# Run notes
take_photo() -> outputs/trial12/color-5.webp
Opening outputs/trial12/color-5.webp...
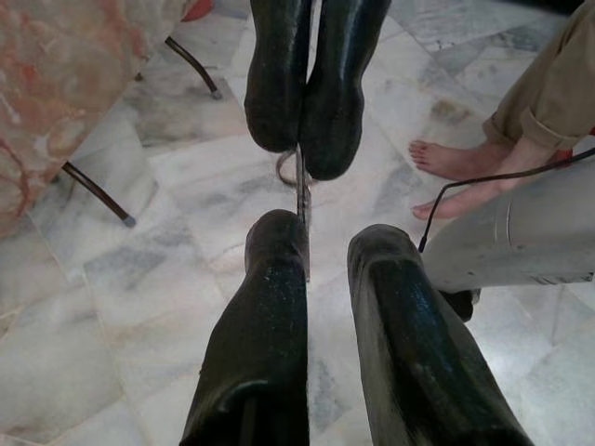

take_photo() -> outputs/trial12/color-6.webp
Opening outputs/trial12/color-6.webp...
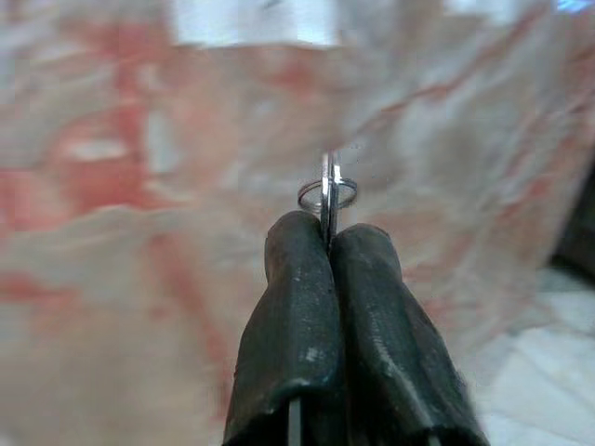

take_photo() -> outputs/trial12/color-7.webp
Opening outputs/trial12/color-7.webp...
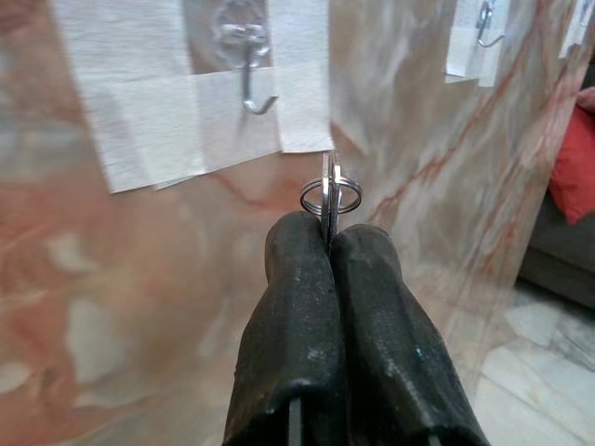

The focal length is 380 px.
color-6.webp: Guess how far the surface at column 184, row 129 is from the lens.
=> 9.1 in
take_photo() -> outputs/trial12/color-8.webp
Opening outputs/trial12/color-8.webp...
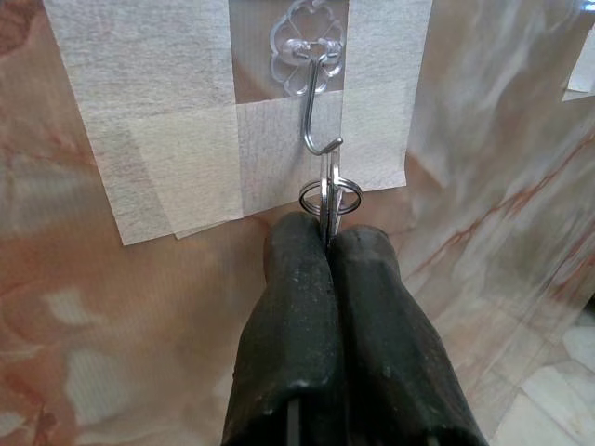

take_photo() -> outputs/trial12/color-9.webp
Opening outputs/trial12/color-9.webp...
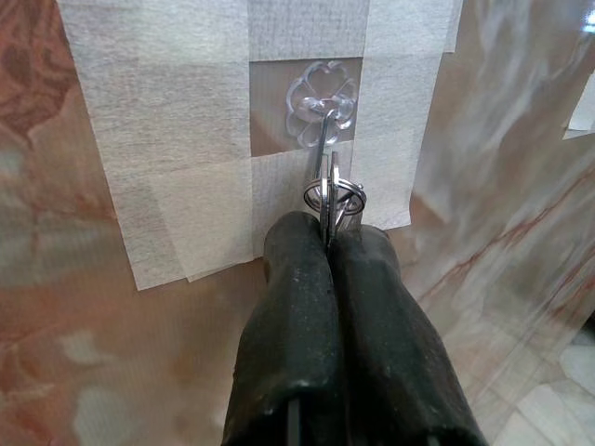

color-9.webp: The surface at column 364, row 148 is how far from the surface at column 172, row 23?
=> 2.7 in
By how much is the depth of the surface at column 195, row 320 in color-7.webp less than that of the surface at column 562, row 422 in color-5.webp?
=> 25.8 in
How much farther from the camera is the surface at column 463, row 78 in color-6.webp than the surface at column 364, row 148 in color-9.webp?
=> 9.7 in
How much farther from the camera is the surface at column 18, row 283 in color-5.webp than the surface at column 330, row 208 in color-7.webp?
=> 32.5 in
